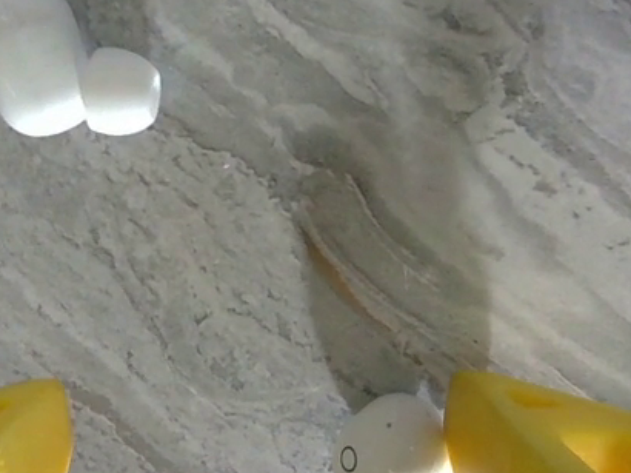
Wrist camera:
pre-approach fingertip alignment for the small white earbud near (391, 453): Right 2.1 cm; down 0.9 cm
